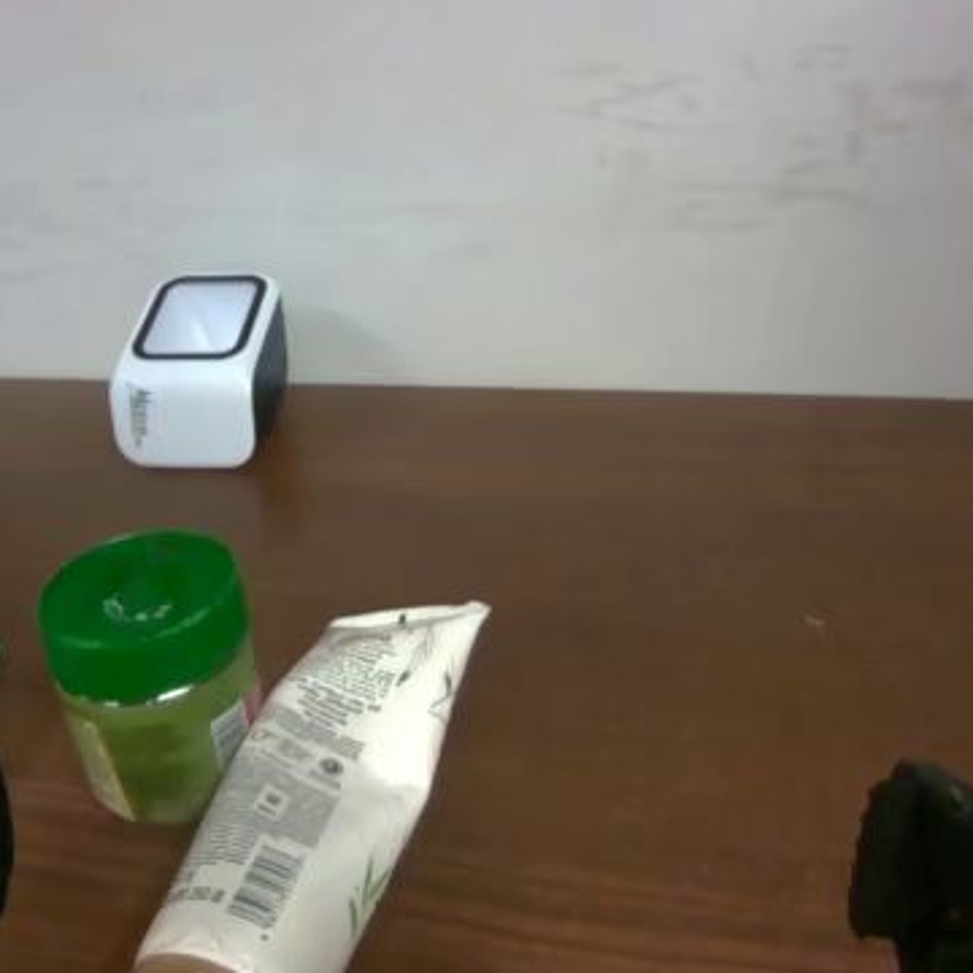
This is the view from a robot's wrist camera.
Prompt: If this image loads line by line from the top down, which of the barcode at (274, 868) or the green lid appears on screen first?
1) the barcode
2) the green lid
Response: 2

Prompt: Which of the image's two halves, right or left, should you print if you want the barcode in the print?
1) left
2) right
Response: 1

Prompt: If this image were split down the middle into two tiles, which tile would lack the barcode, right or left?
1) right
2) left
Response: 1

